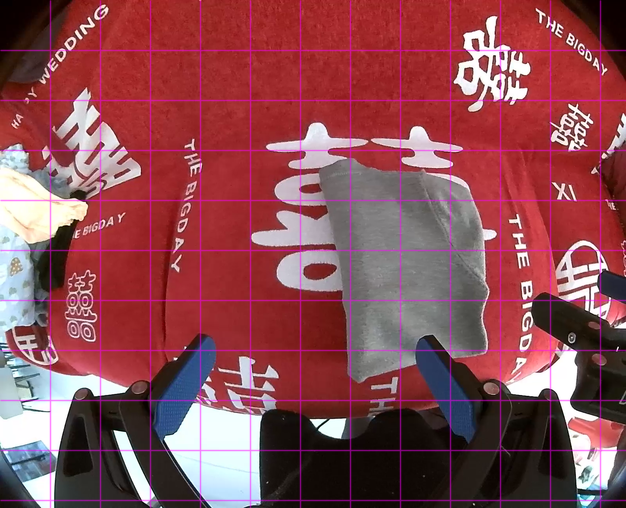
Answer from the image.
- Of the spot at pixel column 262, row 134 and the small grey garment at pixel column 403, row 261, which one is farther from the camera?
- The spot at pixel column 262, row 134
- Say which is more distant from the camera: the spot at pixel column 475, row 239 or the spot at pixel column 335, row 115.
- The spot at pixel column 335, row 115
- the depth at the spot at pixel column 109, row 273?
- 41 centimeters
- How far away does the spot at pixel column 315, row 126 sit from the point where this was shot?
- 40 centimeters
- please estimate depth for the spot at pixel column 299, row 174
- 40 centimeters
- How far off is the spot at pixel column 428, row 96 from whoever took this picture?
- 32 centimeters
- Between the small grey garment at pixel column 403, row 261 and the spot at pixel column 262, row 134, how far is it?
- 35 centimeters
